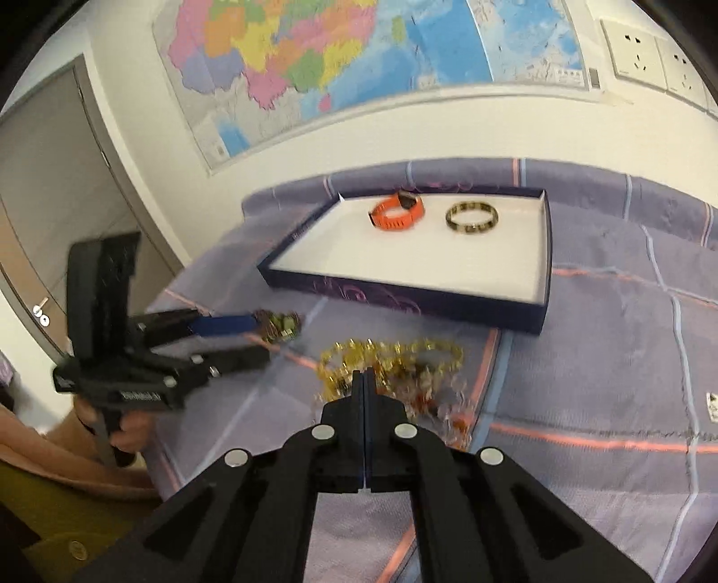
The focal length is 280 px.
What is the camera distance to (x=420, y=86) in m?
0.287

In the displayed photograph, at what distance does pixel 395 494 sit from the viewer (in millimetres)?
126

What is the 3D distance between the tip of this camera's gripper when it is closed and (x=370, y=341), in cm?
8.5

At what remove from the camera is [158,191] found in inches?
38.44

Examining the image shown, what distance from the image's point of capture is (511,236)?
24.4cm

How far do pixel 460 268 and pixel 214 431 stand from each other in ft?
0.851

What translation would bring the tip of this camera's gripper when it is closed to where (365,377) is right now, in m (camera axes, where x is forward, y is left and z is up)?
(-0.017, -0.001, 0.008)

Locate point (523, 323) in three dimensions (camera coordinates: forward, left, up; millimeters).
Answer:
(162, -110, -9)

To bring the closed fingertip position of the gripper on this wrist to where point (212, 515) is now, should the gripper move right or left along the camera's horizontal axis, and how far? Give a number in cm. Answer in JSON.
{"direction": "left", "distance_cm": 3.4}

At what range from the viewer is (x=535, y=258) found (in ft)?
0.699

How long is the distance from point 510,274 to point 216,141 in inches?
29.76

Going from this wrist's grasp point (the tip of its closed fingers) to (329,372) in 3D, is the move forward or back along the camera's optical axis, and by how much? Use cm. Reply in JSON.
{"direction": "forward", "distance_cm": 7.3}

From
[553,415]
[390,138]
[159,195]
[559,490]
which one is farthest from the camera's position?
[159,195]

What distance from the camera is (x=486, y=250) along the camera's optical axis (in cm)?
24.2

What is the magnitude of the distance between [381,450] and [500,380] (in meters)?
0.114

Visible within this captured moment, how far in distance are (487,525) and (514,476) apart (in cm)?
1.5

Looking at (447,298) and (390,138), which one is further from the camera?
(390,138)

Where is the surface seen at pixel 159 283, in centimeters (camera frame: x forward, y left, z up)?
(120.2, 109.1, 14.7)

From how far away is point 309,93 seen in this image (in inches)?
14.53

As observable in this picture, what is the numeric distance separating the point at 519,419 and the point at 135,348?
25.3 centimetres

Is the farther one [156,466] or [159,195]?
[159,195]

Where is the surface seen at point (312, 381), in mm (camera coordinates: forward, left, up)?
(203, 37, -55)

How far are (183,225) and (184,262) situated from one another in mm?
313

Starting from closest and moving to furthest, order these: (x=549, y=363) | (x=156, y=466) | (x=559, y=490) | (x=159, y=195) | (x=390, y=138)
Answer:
(x=559, y=490), (x=549, y=363), (x=156, y=466), (x=390, y=138), (x=159, y=195)

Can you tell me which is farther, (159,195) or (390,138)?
(159,195)

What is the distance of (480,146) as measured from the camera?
31.5cm

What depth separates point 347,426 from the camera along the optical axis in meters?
0.085
